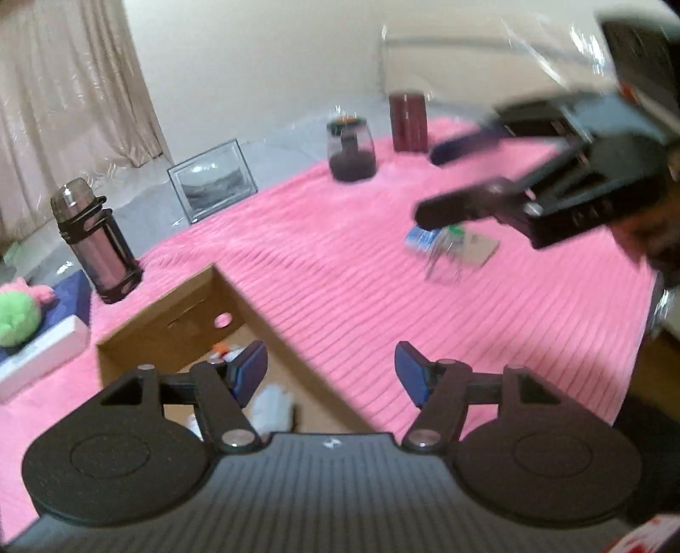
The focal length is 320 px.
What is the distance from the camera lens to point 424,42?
1269mm

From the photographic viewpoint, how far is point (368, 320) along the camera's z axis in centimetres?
45.4

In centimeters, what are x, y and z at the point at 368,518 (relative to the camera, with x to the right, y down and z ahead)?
(0.5, 3.8, 3.7)

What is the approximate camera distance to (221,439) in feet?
0.20

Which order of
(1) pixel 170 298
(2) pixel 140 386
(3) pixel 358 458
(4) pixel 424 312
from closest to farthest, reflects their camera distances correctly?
(3) pixel 358 458
(2) pixel 140 386
(1) pixel 170 298
(4) pixel 424 312

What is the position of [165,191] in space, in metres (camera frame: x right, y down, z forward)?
(-0.599, -0.278, 1.007)

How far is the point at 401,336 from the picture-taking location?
421 millimetres

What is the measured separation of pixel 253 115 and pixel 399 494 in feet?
4.99

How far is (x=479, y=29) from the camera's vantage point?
1002 millimetres

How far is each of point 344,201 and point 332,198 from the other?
35mm

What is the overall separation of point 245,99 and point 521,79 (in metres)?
1.21

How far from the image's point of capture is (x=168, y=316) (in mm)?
392

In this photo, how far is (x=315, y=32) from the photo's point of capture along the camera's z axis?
126.5cm

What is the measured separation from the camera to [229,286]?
1.301ft

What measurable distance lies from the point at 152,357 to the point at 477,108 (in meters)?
1.52

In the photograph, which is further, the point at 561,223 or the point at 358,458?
the point at 561,223

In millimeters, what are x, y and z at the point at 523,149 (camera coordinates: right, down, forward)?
(599, -374, 820)

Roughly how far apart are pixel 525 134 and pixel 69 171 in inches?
87.38

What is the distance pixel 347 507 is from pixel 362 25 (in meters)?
1.90

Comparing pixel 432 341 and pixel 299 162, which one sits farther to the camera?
pixel 299 162

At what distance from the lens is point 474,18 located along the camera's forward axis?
98.7 centimetres

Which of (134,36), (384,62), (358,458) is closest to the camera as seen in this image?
(358,458)

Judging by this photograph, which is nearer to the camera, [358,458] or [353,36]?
[358,458]
